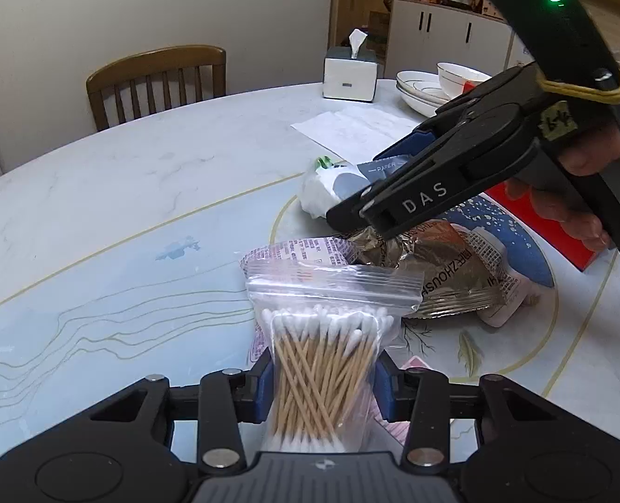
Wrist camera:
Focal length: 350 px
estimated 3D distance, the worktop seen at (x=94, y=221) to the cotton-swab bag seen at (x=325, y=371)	27.4 cm
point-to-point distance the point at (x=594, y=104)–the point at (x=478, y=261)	12.6 cm
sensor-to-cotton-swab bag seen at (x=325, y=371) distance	13.0 cm
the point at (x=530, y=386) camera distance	17.8 cm
